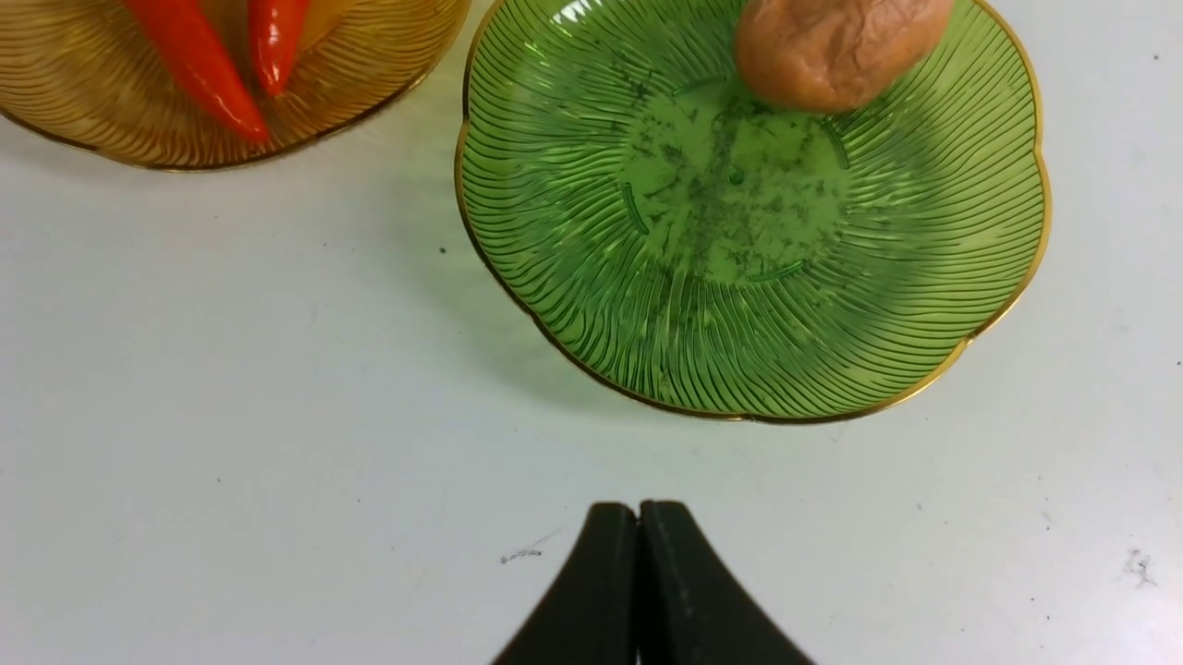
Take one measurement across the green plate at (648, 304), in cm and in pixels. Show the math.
True span ~ 24.4 cm
Opposite edges: (460, 211), (1051, 211)
Span in pixels = 1051 - 460 = 591 px
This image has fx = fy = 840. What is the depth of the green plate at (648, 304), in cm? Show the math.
Distance from the camera = focal length * true span / span in pixels = 840 * 24.4 / 591 = 34.7 cm
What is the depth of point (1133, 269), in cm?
38.6
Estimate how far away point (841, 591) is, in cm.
34.2
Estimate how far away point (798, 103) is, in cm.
37.6
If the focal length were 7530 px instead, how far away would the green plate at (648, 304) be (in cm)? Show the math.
Distance from the camera = focal length * true span / span in pixels = 7530 * 24.4 / 591 = 310.9 cm
